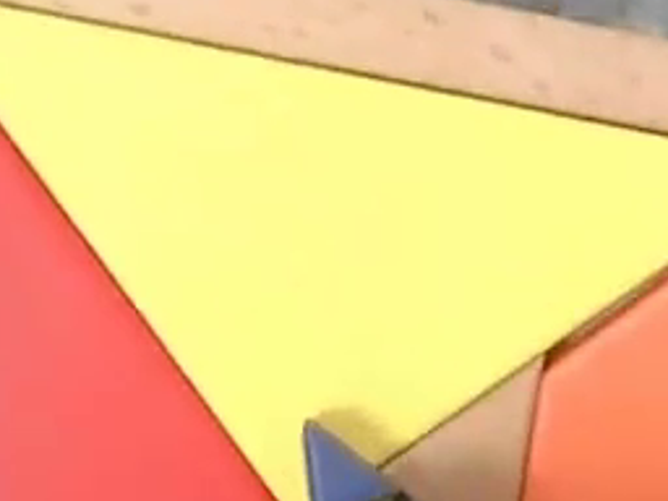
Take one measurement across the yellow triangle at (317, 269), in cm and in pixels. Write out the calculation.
True span ≈ 4.8 cm
Endpoints: (274, 492), (356, 78)
Apparent span = √((356 − 274)² + (492 − 78)²) = 422 px
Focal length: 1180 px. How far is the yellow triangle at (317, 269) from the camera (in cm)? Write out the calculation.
Distance = focal length × true span / apparent span = 1180 × 4.8 / 422 = 13.4 cm
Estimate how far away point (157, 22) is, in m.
0.132
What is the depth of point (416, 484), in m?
0.136
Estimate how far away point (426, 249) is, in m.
0.134
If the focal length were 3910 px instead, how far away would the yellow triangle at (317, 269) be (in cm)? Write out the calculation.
Distance = focal length × true span / apparent span = 3910 × 4.8 / 422 = 44.5 cm
